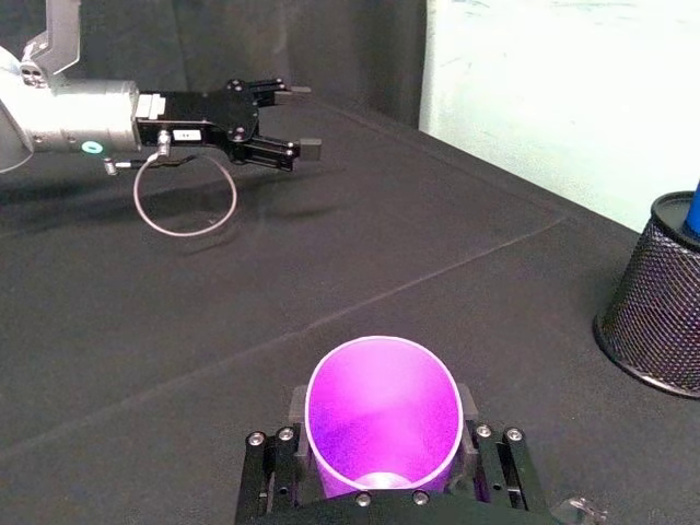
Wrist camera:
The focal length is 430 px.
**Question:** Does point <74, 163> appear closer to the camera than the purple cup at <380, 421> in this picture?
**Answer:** no

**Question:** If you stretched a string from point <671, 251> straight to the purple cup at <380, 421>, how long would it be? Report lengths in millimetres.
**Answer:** A straight line from point <671, 251> to the purple cup at <380, 421> would be 189 mm long.

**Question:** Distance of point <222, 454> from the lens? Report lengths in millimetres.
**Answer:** The range from the camera to point <222, 454> is 231 mm.

